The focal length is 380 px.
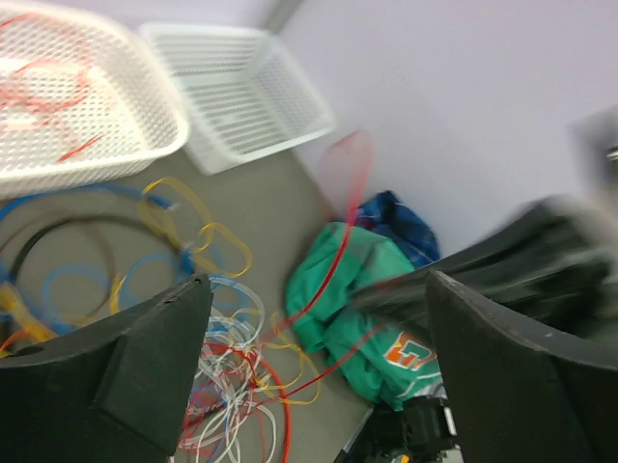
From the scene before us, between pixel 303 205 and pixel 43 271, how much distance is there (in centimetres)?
46.3

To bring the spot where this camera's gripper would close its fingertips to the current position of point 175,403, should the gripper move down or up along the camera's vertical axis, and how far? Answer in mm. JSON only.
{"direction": "down", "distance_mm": 32}

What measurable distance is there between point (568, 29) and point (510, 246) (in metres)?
0.554

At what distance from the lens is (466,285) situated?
8.06 inches

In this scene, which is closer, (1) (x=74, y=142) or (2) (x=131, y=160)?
(2) (x=131, y=160)

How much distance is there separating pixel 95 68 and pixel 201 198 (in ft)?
0.840

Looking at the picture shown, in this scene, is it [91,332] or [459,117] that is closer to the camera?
[91,332]

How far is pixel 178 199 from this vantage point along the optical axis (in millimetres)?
587

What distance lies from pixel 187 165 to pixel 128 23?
240mm

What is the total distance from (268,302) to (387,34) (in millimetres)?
536

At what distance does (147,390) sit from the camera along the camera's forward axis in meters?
0.095

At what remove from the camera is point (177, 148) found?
0.522 metres

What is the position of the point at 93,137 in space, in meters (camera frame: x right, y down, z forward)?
(-0.318, -0.136, 0.538)

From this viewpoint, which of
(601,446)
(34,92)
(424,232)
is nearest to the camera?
(601,446)

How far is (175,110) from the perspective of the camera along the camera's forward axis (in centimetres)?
55.3

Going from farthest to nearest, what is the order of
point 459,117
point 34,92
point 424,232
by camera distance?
point 424,232, point 459,117, point 34,92

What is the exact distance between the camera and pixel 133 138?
582mm

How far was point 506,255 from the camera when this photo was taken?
7.78 inches

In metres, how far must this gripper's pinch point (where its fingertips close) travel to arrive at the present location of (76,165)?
0.393

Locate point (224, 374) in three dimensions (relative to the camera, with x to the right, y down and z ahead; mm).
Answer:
(-120, 191, 502)

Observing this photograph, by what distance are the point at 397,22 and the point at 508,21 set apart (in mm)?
188

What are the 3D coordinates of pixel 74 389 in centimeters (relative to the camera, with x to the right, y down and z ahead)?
(-4.3, 2.8, 6.7)

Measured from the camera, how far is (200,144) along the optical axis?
23.53 inches

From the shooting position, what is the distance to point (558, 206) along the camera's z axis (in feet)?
0.622

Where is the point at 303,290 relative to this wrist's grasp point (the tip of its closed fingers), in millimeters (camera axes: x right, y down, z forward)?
(-18, 77, 468)

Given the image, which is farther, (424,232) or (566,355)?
(424,232)

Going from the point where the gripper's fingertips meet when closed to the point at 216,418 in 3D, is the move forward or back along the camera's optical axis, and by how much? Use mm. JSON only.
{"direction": "forward", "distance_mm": 319}
